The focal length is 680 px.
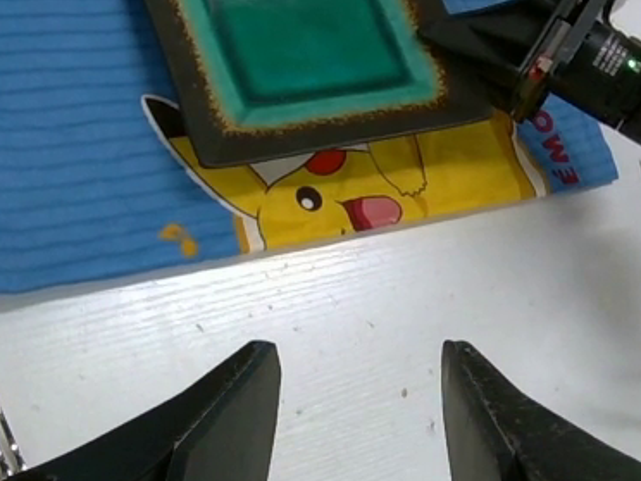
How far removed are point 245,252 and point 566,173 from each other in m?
0.280

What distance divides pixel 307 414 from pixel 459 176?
205mm

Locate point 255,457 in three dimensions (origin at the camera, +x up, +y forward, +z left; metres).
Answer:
(-0.040, 0.123, 0.012)

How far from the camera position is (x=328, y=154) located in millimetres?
444

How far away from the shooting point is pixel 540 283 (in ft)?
1.580

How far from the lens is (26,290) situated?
1.110 feet

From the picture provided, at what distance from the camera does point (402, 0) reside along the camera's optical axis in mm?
486

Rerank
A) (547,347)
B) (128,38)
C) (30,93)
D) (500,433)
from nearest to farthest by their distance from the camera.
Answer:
(500,433) < (30,93) < (128,38) < (547,347)

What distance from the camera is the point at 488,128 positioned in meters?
0.511

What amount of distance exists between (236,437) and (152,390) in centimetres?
25.8

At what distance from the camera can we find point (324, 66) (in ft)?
1.476

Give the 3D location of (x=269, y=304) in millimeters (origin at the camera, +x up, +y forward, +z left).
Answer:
(-37, 395, 29)

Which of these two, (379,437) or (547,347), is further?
(547,347)

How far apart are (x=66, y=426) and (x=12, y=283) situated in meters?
0.073

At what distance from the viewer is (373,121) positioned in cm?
43.8

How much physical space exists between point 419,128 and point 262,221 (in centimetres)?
12.4

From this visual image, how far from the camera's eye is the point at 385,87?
452 millimetres

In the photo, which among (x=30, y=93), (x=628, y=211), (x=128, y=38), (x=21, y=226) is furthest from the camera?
(x=628, y=211)

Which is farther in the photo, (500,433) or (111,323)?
(111,323)

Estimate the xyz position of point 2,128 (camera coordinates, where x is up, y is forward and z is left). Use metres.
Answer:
(0.057, 0.366, 0.163)

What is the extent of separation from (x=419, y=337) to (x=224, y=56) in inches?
8.34

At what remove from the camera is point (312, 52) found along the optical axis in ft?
1.483

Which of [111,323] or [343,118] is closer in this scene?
[111,323]
